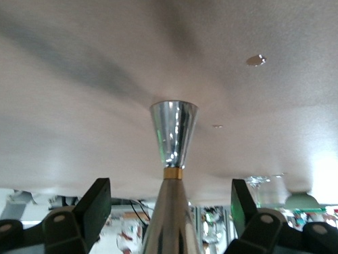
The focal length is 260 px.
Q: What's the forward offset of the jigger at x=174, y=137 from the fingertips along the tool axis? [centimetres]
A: 4.4 cm
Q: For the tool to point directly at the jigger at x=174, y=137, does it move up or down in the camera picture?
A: up
